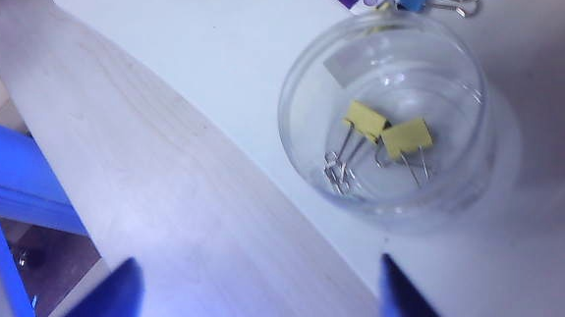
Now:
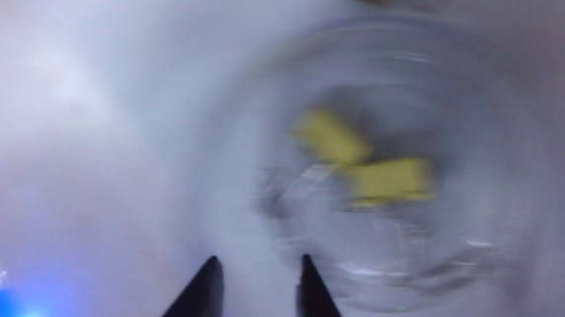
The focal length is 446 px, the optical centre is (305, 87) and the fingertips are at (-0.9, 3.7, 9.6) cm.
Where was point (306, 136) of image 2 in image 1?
[345, 119]
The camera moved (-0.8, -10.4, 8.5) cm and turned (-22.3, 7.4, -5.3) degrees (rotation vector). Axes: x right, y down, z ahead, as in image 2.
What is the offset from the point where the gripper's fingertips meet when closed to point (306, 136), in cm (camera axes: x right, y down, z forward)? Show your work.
In image 1: (345, 119)
Lens distortion: small
With the camera's turn undone = (345, 119) rotated by (22.3, -7.4, 5.3) degrees = (292, -58)
Parallax in y = -58 − 136 = -194 px
Pixels from centre = -58 − 87 = -145 px
Depth = (focal length × move down − pixels from centre × move ahead) ÷ parallax = (446 × (-10.4) − (-145) × 8.5) ÷ (-194) = (-4638.4 − (-1232.5)) ÷ (-194) = -3405.9 ÷ (-194) = 17.6 cm
Right of the camera = (x − centre x) × depth ÷ focal length = (306 − 305) × 17.6 ÷ 446 = 0.0 cm
Down from the camera = (y − centre y) × depth ÷ focal length = (136 − 87) × 17.6 ÷ 446 = 1.9 cm
Offset = (right, down, depth) − fingertips = (0.0, 1.9, 17.6) − (-0.9, 3.7, 9.6) = (0.9, -1.8, 8.0) cm
Between the fingers? no
